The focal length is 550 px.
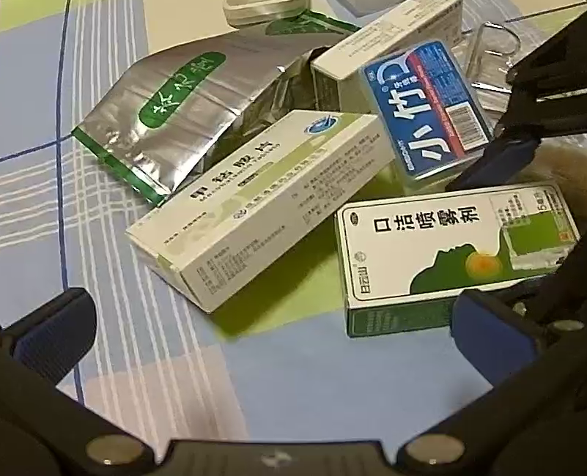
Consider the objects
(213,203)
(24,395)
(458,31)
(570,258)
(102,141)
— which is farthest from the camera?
(458,31)

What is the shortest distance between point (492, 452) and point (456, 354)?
0.186m

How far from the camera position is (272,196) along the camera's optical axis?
24.6 cm

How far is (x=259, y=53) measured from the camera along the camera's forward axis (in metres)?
0.305

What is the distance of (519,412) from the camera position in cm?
6.8

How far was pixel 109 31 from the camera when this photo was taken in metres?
0.401

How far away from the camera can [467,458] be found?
0.060m

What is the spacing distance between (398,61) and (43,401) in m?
0.267

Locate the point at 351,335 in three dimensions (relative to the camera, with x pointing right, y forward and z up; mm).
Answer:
(26, 247, -45)

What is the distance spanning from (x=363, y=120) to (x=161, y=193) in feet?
0.353

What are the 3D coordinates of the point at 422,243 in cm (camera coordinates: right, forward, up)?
(5.7, 23.8, -0.3)

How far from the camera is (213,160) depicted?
0.929 feet

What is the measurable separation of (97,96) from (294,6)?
158 millimetres

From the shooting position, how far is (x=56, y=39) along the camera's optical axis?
403mm

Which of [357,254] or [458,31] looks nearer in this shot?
[357,254]

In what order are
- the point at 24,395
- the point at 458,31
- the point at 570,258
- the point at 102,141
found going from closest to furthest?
the point at 24,395, the point at 570,258, the point at 102,141, the point at 458,31

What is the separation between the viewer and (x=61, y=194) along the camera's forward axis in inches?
12.26

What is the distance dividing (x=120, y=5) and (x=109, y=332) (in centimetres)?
30.0

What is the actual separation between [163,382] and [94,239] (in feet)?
0.313

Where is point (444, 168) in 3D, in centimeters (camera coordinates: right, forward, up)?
(7.3, 25.7, 3.2)

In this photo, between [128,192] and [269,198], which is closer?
[269,198]

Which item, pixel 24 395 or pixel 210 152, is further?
pixel 210 152

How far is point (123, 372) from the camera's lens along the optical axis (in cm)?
24.6
